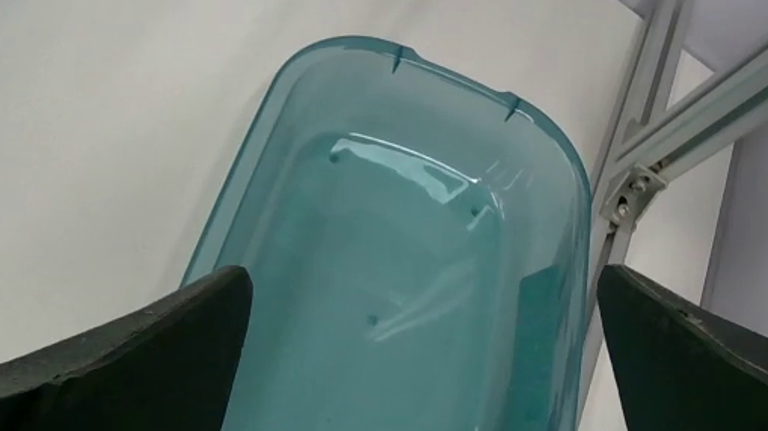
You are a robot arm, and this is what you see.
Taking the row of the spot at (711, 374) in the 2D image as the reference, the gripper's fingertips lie above it.
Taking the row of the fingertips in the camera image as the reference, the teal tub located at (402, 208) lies above it.
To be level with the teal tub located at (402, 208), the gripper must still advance 9 inches.
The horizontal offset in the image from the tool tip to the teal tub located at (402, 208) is 1 inch left.
